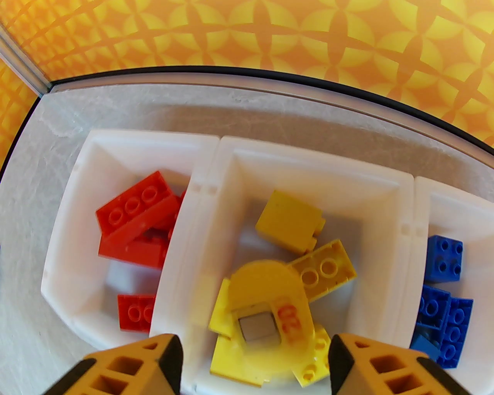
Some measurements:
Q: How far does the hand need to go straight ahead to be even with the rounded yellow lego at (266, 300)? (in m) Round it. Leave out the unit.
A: 0.04
